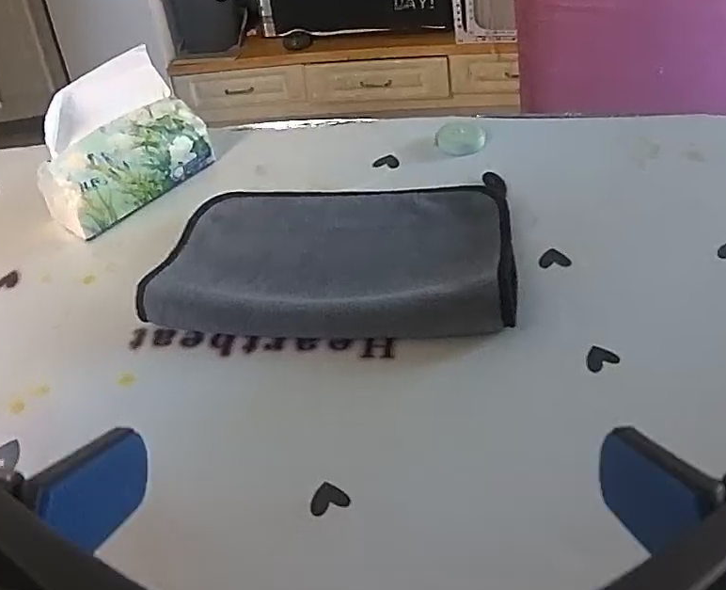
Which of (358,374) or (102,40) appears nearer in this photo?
(358,374)

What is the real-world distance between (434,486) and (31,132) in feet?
8.851

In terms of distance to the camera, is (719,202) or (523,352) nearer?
(523,352)

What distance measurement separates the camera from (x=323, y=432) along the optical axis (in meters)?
0.460

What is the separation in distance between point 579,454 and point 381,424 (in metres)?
0.131

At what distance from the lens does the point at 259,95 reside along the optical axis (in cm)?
233.7

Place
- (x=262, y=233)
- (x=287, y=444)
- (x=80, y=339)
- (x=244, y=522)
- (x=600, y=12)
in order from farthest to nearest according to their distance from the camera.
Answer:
1. (x=600, y=12)
2. (x=262, y=233)
3. (x=80, y=339)
4. (x=287, y=444)
5. (x=244, y=522)

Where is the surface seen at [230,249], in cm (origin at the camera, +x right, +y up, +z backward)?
(-11.5, 3.9, -60.2)

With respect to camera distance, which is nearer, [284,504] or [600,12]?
[284,504]

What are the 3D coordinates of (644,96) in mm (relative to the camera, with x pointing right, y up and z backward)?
(813, 567, -1847)

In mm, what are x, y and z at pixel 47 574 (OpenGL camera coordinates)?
(-34, -30, -65)

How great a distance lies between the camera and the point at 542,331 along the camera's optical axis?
501 millimetres

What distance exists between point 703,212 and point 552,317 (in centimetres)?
20.2

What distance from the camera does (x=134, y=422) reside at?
484 mm

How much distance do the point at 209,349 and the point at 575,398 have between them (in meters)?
0.274

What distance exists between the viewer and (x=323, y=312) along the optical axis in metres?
0.519

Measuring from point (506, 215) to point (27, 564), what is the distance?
55.3cm

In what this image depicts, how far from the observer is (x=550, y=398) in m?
0.455

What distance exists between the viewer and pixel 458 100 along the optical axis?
224.6 centimetres

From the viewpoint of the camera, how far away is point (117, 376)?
1.705ft

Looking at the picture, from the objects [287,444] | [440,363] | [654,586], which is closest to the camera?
[654,586]

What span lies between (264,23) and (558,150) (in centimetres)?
190.4

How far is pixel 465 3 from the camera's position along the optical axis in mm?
2037
